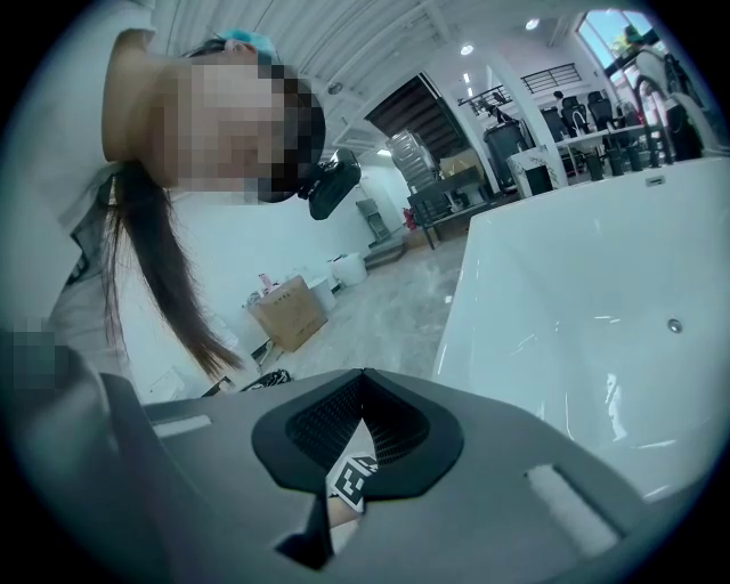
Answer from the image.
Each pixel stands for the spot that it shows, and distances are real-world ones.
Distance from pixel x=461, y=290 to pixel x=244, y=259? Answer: approx. 2613 millimetres
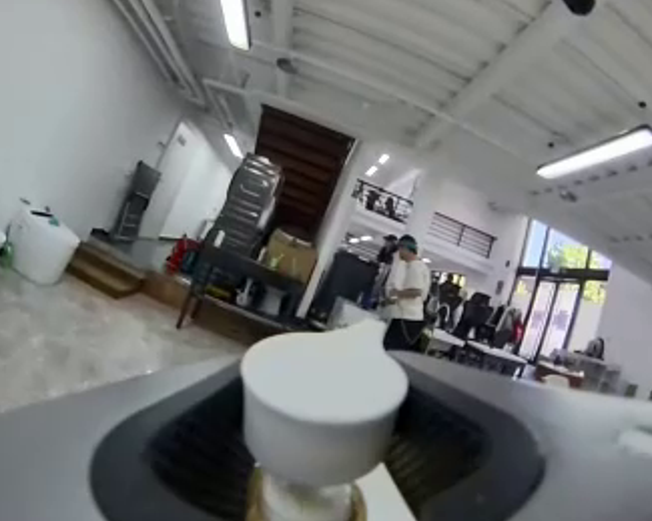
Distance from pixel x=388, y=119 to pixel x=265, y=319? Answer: approx. 2542 millimetres
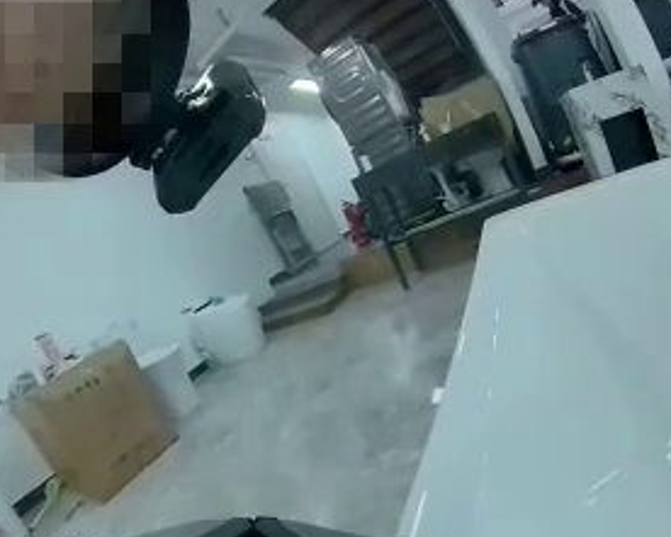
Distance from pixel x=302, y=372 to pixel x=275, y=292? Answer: approx. 1936 millimetres
